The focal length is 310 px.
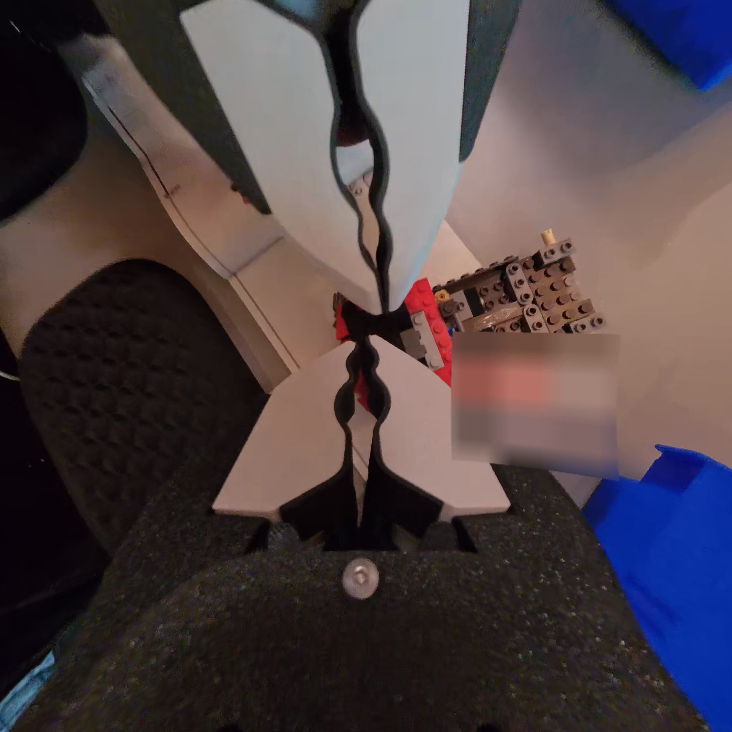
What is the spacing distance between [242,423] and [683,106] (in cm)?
27.5

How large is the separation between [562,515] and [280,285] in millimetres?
178

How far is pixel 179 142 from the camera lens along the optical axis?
0.20m

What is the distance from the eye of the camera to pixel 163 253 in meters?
0.20

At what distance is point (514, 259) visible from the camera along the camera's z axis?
161mm

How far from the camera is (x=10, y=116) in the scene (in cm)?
20.2

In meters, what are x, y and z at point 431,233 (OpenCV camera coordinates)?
(0.022, -0.044, 0.102)

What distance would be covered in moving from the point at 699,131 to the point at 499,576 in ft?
0.84

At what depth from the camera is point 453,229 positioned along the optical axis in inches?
7.14

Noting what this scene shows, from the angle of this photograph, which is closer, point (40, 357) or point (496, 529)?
point (496, 529)

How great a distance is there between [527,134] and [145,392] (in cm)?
26.9

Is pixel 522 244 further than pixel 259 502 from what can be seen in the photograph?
Yes

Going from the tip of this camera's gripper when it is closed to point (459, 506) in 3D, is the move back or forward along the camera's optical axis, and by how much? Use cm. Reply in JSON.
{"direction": "back", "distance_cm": 8.0}

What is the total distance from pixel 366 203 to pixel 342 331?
85 millimetres

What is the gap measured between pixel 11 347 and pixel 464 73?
0.31 meters

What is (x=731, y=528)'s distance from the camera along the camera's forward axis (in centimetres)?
9.2

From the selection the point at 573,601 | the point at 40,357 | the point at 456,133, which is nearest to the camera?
the point at 573,601

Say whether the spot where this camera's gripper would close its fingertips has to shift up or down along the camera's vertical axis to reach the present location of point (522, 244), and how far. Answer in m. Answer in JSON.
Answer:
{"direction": "up", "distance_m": 0.060}

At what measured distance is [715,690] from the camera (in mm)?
73

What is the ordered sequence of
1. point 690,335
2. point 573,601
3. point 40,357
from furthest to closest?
point 40,357 > point 690,335 > point 573,601

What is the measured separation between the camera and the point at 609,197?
0.17 m

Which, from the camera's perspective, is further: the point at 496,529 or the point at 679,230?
the point at 679,230

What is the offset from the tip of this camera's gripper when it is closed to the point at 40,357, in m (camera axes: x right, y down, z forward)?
(-0.199, 0.005, 0.045)

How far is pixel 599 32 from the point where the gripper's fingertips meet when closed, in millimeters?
229

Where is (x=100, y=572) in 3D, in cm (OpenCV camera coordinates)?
(-21.6, 16.7, 25.0)

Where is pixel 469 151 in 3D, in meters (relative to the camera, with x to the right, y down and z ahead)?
(0.029, -0.061, 0.087)

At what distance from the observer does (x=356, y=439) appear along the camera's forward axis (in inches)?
7.06
